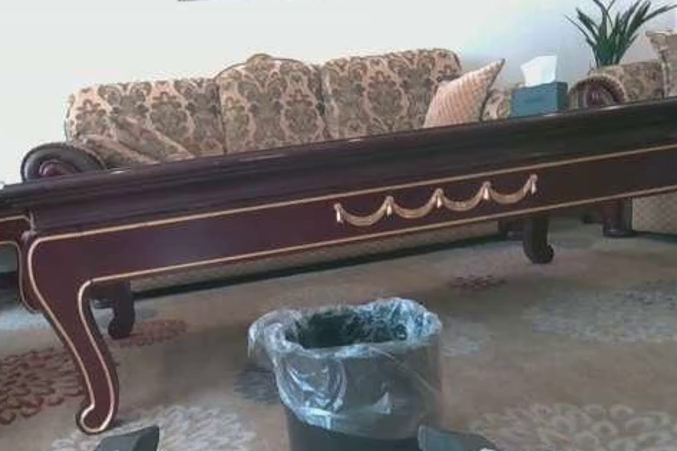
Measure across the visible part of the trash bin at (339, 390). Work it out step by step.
True size ≈ 20.6 cm
Edges: (277, 390), (441, 390)
Apparent size = 441 - 277 = 164 px
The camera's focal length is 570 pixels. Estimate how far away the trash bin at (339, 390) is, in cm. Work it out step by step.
Distance from the camera = focal length * true size / apparent size = 570 * 20.6 / 164 = 71.6 cm
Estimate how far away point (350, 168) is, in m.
1.125
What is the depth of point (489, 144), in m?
1.162
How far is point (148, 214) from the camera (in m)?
1.080
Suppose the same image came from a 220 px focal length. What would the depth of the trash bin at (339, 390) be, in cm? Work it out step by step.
Distance from the camera = focal length * true size / apparent size = 220 * 20.6 / 164 = 27.6 cm
